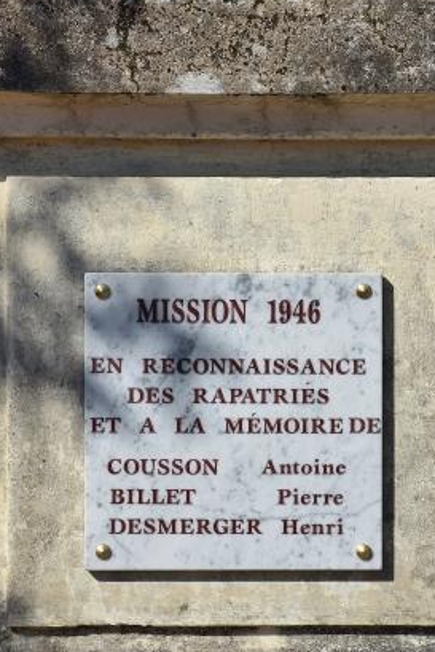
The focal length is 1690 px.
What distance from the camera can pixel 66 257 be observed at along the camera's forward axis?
356cm

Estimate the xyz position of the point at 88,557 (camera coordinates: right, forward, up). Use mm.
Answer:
(-270, 3532, -484)

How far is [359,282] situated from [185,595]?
75 centimetres

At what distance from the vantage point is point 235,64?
3.41m

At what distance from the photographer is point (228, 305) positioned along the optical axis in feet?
11.6

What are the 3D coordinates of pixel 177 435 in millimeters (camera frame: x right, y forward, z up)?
(-83, 3528, -230)

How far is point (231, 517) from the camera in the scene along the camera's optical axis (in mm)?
3520

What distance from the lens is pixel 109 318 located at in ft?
11.6

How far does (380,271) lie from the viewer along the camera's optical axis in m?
3.54

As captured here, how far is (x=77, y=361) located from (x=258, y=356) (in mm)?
383

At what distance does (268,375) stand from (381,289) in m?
0.30

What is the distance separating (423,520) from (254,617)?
410 mm

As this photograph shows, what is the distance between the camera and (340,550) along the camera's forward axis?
138 inches

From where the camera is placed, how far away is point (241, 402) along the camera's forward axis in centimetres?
353

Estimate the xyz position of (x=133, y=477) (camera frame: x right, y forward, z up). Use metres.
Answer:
(-0.18, 3.53, -0.32)

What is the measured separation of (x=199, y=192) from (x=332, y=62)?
0.39 meters

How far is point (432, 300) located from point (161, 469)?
2.20 feet

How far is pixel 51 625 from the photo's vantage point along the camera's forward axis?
355 centimetres
